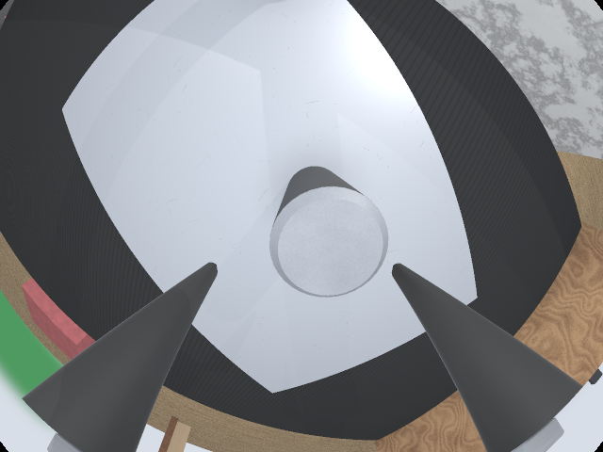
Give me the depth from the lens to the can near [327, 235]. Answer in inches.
3.7 inches
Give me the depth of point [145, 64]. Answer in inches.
6.8 inches
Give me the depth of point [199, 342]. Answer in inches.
11.6 inches
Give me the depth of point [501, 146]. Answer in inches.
8.0 inches
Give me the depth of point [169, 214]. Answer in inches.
9.0 inches
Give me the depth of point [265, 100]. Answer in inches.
7.6 inches
